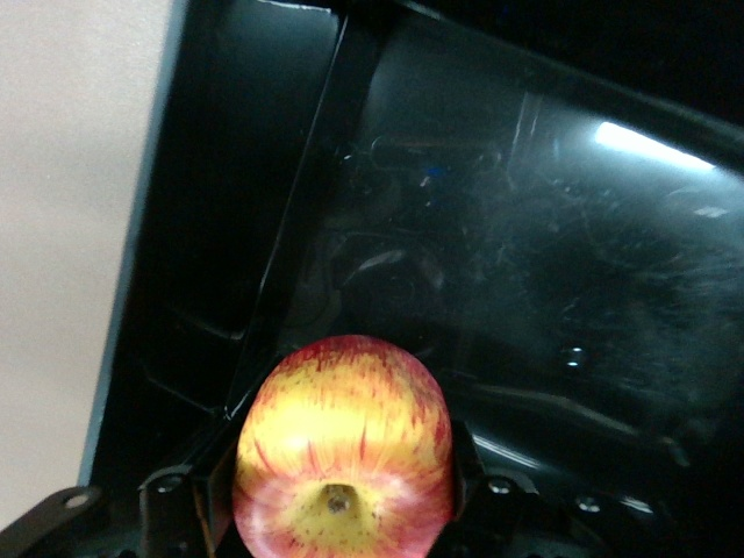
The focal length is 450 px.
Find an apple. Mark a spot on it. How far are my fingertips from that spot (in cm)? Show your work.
Where the fingertips would meet: pixel (347, 454), depth: about 16.4 cm
Apple: pixel (344, 459), depth: about 11.6 cm
Ahead = object depth - fingertip depth = 11.6 - 16.4 = -4.8 cm
Right of the fingertips: about 0.2 cm
Down from the fingertips: about -1.7 cm
Distance = sqrt(ahead^2 + right^2 + down^2) = sqrt((-4.8)^2 + 0.2^2 + (-1.7)^2) = 5.1 cm
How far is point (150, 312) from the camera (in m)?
0.133
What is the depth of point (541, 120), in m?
0.184
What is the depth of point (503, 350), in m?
0.213
